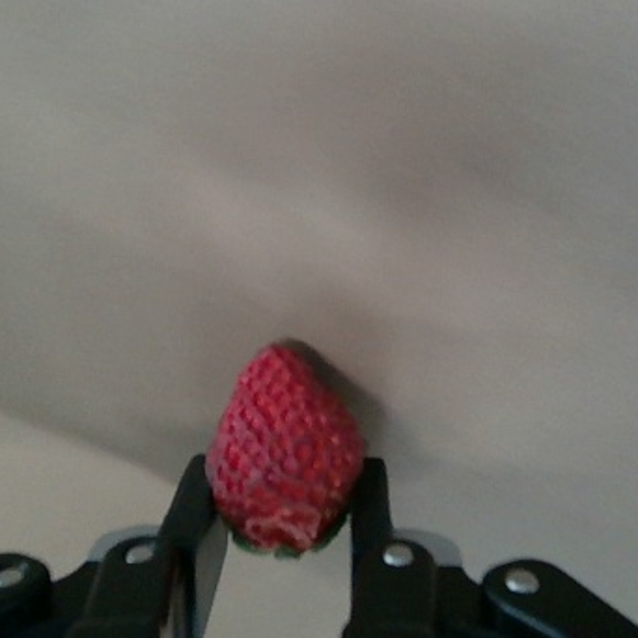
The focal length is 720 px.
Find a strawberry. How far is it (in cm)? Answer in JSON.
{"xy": [286, 450], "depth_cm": 13.5}
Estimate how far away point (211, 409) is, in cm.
15.9
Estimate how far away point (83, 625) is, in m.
0.095
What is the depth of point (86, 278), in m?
0.149
